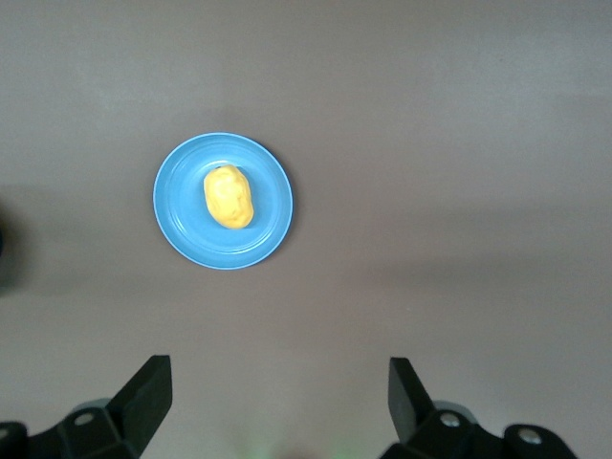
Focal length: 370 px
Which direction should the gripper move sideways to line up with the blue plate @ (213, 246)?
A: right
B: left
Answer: B
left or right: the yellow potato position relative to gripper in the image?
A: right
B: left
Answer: B
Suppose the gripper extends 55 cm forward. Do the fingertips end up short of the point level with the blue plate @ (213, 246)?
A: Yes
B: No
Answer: B
